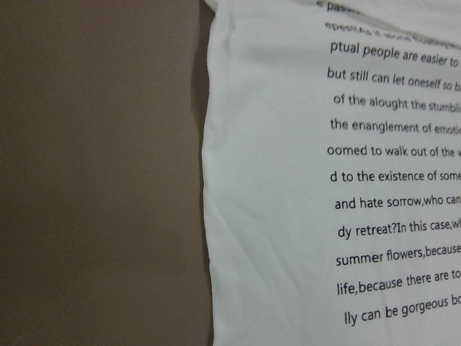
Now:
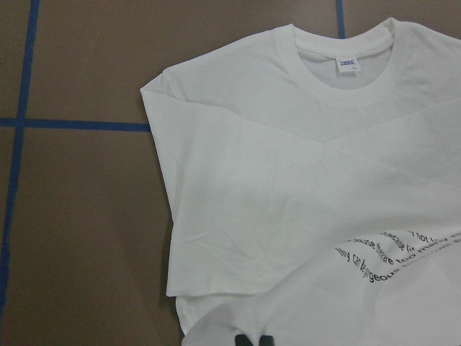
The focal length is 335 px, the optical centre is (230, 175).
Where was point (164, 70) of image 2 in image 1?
out of view
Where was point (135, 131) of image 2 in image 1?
out of view
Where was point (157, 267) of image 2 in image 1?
[194, 62]
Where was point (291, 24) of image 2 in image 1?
out of view
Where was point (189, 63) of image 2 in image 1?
out of view
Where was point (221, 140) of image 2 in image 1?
out of view
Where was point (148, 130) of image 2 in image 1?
out of view
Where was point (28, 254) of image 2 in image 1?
out of view
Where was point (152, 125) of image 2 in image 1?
out of view
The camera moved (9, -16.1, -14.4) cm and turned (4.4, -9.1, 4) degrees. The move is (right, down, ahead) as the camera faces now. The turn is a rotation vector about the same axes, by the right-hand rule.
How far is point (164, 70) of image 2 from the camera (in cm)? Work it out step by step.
Same point in image 1: out of view, so can't triangulate
Estimated depth ≈ 41.3 cm
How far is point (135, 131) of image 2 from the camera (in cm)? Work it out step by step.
Same point in image 1: out of view, so can't triangulate
Estimated depth ≈ 40.1 cm
